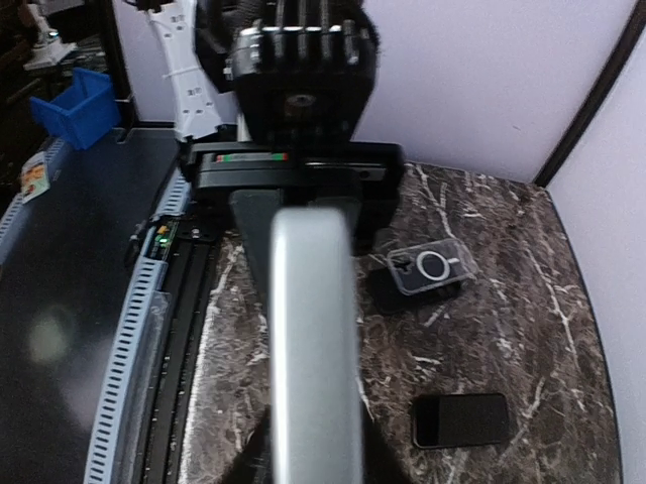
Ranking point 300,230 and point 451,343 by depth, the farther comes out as point 451,343.
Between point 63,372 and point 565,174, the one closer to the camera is point 63,372.
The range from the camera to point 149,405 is 37.7 cm.
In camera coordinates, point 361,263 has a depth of 54.0 cm.
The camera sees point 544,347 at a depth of 47.7 cm.
